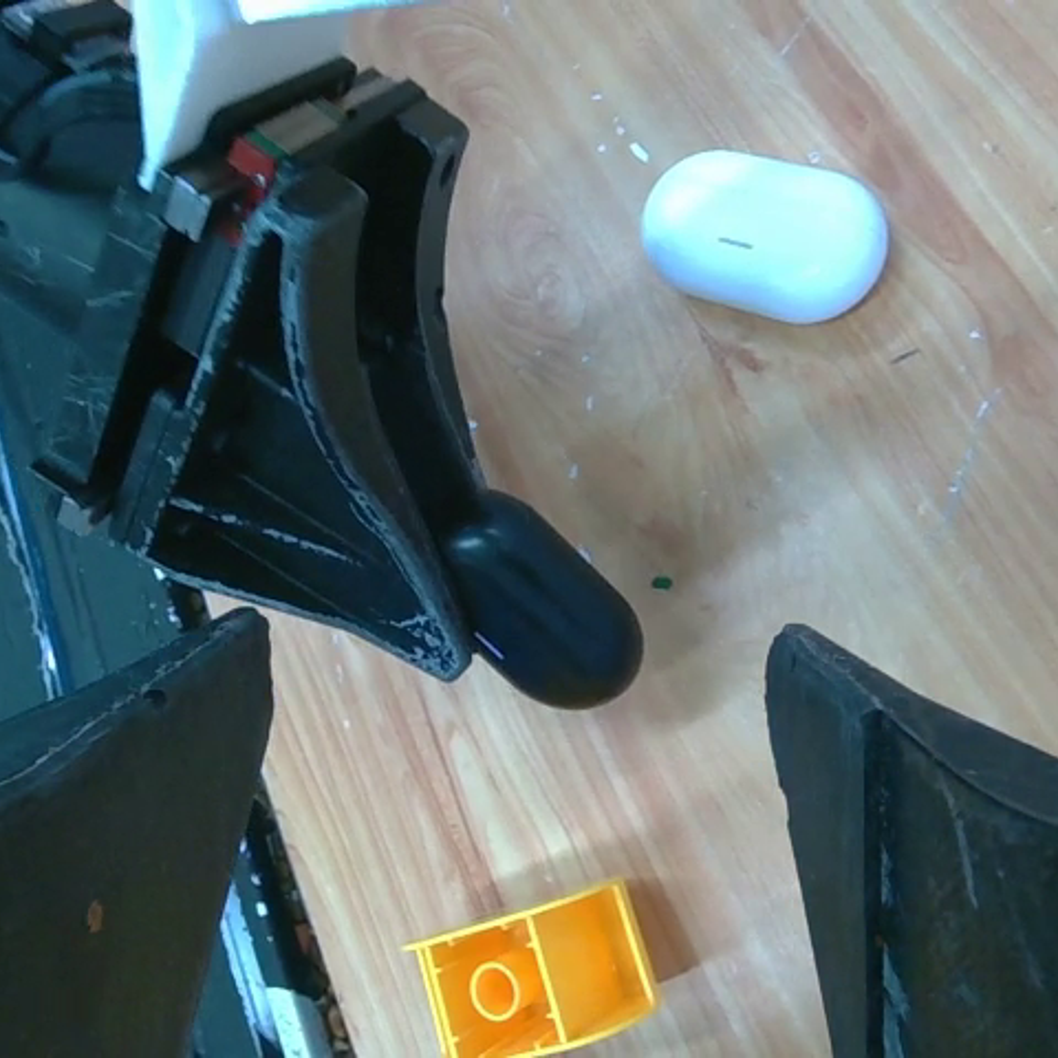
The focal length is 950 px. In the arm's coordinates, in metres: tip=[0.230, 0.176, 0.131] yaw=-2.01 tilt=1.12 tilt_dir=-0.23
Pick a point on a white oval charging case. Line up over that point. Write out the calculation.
White oval charging case: at (768, 230)
Spot straight below the gripper: (714, 667)
Offset right in the picture ≈ 0.026 m
Offset up in the picture ≈ 0.109 m
Picture right, in the arm's axes = (cos(yaw), sin(yaw)) = (cos(-2.01), sin(-2.01)) = (-0.425, -0.905)
Picture up, in the arm's axes = (-sin(yaw), cos(yaw)) = (0.905, -0.425)
Move = offset right × picture right + offset up × picture up = 0.026 × (-0.425, -0.905) + 0.109 × (0.905, -0.425) = (0.088, -0.070) m
Goal = tip + move = (0.230, 0.176) + (0.088, -0.070) = (0.318, 0.106) m
Length of the move = √(0.088² + (-0.070)²) = 0.112 m
Already lined up (within 0.02 m)? 0.112 ≥ 0.02, so no
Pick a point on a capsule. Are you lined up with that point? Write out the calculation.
Capsule: at (545, 622)
Spot straight below the gripper: (714, 667)
Offset right in the picture ≈ -0.027 m
Offset up in the picture ≈ 0.010 m
Picture right, in the arm's axes = (cos(yaw), sin(yaw)) = (cos(-2.01), sin(-2.01)) = (-0.425, -0.905)
Picture up, in the arm's axes = (-sin(yaw), cos(yaw)) = (0.905, -0.425)
Move = offset right × picture right + offset up × picture up = -0.027 × (-0.425, -0.905) + 0.010 × (0.905, -0.425) = (0.021, 0.020) m
Goal = tip + move = (0.230, 0.176) + (0.021, 0.020) = (0.251, 0.196) m
Length of the move = √(0.021² + 0.020²) = 0.029 m
Lined up (within 0.02 m)? 0.029 ≥ 0.02, so no
